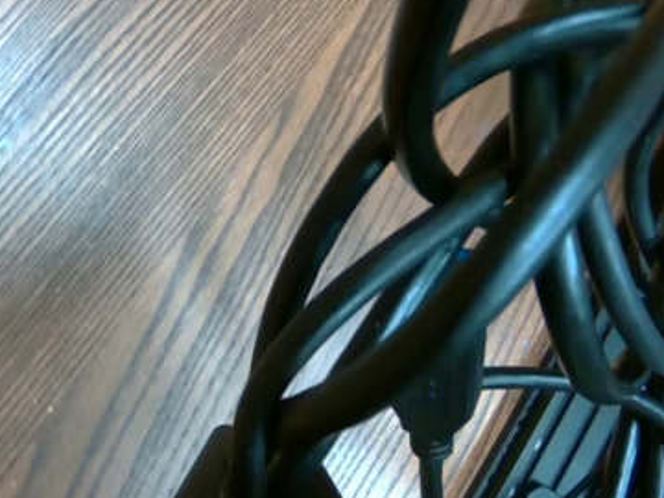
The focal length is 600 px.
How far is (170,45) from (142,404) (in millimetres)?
156

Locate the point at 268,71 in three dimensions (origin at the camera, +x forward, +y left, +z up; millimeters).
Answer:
(274, 30, 82)

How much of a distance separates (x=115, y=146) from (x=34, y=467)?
0.14m

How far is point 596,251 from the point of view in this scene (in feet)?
0.27

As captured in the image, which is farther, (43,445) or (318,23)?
(318,23)

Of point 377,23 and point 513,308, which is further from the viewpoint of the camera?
point 513,308

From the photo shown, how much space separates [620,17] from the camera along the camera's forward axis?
0.250 feet

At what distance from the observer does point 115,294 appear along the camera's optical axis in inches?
9.66

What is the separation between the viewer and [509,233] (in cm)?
6.4

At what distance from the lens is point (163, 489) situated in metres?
0.26

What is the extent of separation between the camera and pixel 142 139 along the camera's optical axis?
24.9cm

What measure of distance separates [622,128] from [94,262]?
218 millimetres

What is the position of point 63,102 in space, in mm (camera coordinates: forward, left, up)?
(234, 110, 60)

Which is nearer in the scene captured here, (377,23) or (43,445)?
(43,445)

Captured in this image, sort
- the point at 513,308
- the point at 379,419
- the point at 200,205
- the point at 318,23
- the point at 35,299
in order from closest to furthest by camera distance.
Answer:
1. the point at 35,299
2. the point at 200,205
3. the point at 318,23
4. the point at 379,419
5. the point at 513,308

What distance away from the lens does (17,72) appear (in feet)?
0.74

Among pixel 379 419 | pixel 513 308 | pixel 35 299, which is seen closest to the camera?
pixel 35 299

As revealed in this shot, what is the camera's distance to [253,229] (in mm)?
273

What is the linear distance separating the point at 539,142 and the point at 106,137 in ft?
0.68

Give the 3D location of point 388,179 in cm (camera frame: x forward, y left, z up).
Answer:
(30.4, -2.7, 3.5)

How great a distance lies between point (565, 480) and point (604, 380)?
0.922 ft

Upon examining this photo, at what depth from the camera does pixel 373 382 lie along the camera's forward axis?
0.07 metres
